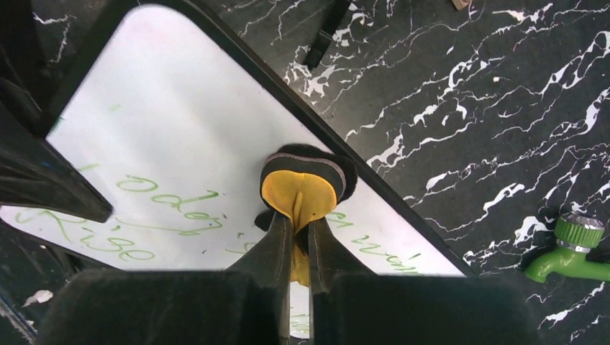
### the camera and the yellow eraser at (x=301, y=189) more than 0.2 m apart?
no

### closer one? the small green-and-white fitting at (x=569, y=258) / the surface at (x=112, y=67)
surface at (x=112, y=67)

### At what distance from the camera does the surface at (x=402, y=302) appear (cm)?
3.3

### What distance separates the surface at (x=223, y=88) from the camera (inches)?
4.3

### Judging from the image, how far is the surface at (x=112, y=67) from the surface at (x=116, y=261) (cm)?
16.7

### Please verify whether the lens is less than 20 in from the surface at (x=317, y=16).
yes

